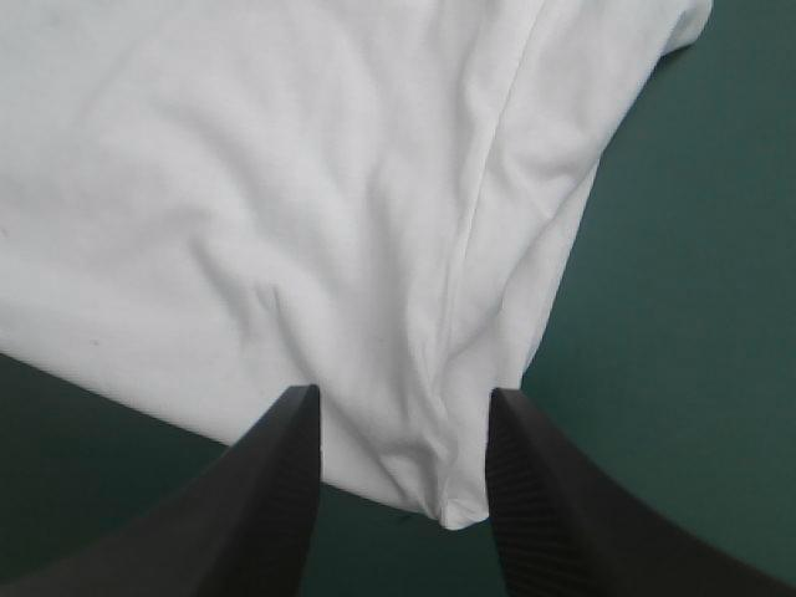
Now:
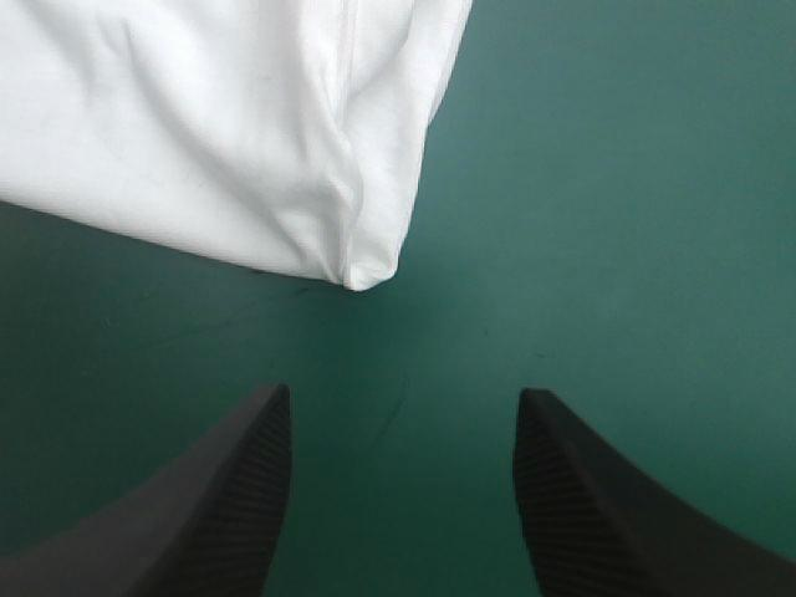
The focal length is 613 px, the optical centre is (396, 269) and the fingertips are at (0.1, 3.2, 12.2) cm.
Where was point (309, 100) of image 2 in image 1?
[410, 370]
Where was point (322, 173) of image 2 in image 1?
[420, 433]
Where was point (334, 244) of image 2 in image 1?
[431, 488]
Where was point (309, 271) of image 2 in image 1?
[409, 507]
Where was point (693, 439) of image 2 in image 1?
out of view
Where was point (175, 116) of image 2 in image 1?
[308, 363]
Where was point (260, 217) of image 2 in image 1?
[370, 456]
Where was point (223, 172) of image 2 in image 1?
[341, 415]
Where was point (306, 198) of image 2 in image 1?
[406, 449]
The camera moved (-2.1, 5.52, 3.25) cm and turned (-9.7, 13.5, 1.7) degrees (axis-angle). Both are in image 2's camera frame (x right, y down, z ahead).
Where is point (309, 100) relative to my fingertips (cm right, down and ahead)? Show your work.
Same point in image 1: (410, 370)
Lens distortion: small
With the camera's turn undone = (410, 370) rotated by (9.7, -13.5, -1.7) degrees = (266, 268)
Disparity in y = 268 - 100 = 168 px
Pixels from centre = 268 - 269 = -1 px
Depth = (focal length · move down - pixels from centre · move ahead) / disparity = (613 · 5.52 - (-1) · 3.25) / 168 = (3383.76 - (-3.25)) / 168 = 3387.01 / 168 = 20.2 cm
Right of the camera = (x - centre x) · depth / focal length = (309 - 396) · 20.2 / 613 = -2.9 cm
Down from the camera = (y - centre y) · depth / focal length = (100 - 269) · 20.2 / 613 = -5.6 cm
Offset = (right, down, depth) - fingertips = (-2.9, -5.6, 20.2) - (0.1, 3.2, 12.2) = (-3.0, -8.8, 8.0) cm
Between the fingers? no
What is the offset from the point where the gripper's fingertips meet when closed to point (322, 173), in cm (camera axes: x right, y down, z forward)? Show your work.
Same point in image 1: (420, 433)
Lens distortion: small
With the camera's turn undone = (420, 433) rotated by (9.7, -13.5, -1.7) degrees = (278, 328)
Disparity in y = 328 - 173 = 155 px
Pixels from centre = 328 - 269 = 59 px
Depth = (focal length · move down - pixels from centre · move ahead) / disparity = (613 · 5.52 - 59 · 3.25) / 155 = (3383.76 - 191.75) / 155 = 3192.01 / 155 = 20.6 cm
Right of the camera = (x - centre x) · depth / focal length = (322 - 396) · 20.6 / 613 = -2.5 cm
Down from the camera = (y - centre y) · depth / focal length = (173 - 269) · 20.6 / 613 = -3.2 cm
Offset = (right, down, depth) - fingertips = (-2.5, -3.2, 20.6) - (0.1, 3.2, 12.2) = (-2.6, -6.4, 8.4) cm
Between the fingers? no
